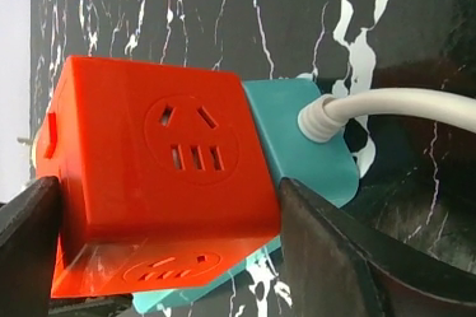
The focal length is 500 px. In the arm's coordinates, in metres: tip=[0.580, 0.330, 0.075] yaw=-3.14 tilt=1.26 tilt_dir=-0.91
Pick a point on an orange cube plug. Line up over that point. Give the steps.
Orange cube plug: pixel (152, 149)
Going straight down, the gripper lands at: (329, 175)
Error right in the image: about 0.015 m (measured in the arm's xy plane; from this camera angle, the point appears left of the landing spot)
Error up in the image: about 0.013 m
Image right, in the arm's axes = (cos(yaw), sin(yaw)) = (cos(-3.14), sin(-3.14)) = (-1.000, -0.002)
Image up, in the arm's axes = (-sin(yaw), cos(yaw)) = (0.002, -1.000)
Move = error right * image right + error up * image up = 0.015 * (-1.000, -0.002) + 0.013 * (0.002, -1.000) = (-0.015, -0.013) m
New position = tip + move = (0.580, 0.330) + (-0.015, -0.013) = (0.565, 0.317) m
Length of the move = sqrt((-0.015)^2 + (-0.013)^2) = 0.01985 m
Lined up already (within 0.02 m)? 0.01985 < 0.02, so yes
